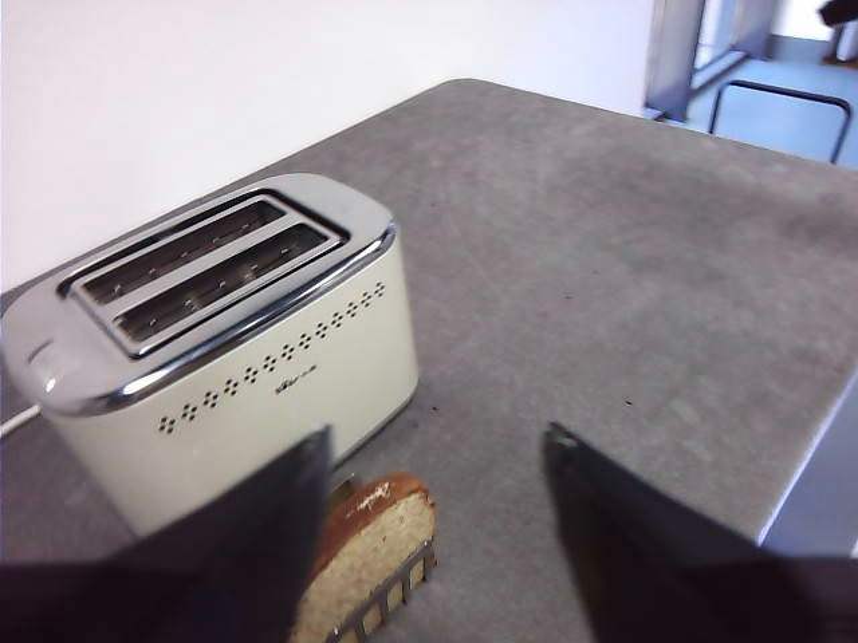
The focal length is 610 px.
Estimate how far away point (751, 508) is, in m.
0.436
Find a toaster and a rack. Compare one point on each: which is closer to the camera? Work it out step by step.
Toaster: at (228, 342), depth ≈ 35.2 cm
Rack: at (389, 603), depth ≈ 39.2 cm
Depths: 35.2 < 39.2
Answer: toaster
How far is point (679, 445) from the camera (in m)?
0.481
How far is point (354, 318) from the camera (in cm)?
41.6
